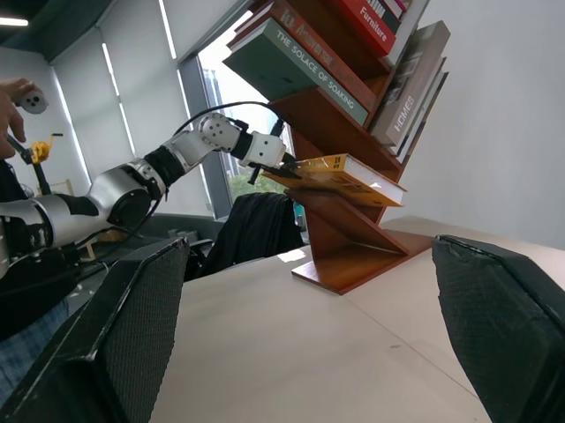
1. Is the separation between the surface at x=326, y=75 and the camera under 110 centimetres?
Yes
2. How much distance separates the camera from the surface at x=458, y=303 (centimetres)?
Approximately 8.7 centimetres
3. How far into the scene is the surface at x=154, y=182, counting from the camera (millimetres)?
Approximately 510 millimetres
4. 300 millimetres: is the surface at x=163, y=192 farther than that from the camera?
Yes
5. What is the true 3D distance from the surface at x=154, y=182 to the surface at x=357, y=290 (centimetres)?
Approximately 37.0 centimetres
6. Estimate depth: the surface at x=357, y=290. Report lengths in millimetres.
Approximately 594 millimetres
